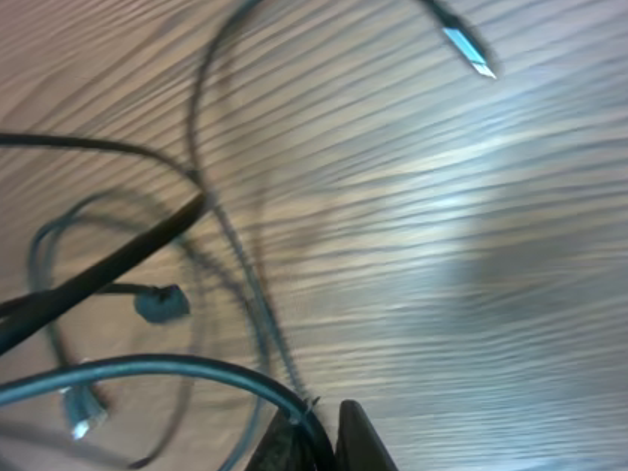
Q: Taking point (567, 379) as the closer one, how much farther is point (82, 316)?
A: Around 10.7 centimeters.
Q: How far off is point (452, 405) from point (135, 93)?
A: Around 25.7 centimeters.
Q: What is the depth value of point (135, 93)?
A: Around 29.9 centimeters.
